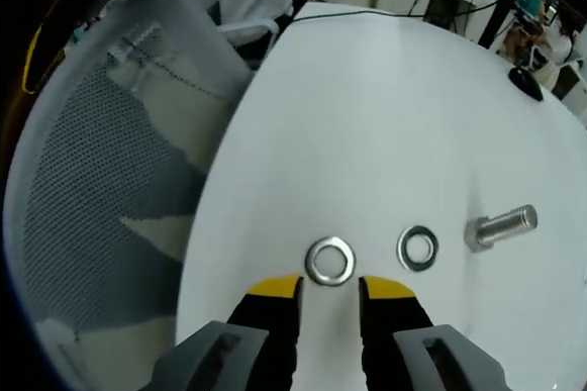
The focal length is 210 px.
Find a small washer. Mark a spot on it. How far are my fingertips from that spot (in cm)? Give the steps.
Where the fingertips would meet: pixel (330, 281), depth ~ 12.5 cm
Small washer: pixel (330, 241), depth ~ 14.7 cm
Forward = object depth - fingertip depth = 14.7 - 12.5 = 2.2 cm
Right of the fingertips ~ 0.1 cm
Down from the fingertips ~ -2.1 cm
Distance = sqrt(forward**2 + right**2 + down**2) = sqrt(2.2**2 + 0.1**2 + (-2.1)**2) = 3.0 cm
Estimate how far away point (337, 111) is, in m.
0.193
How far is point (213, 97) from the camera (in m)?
0.193
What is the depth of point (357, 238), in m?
0.150
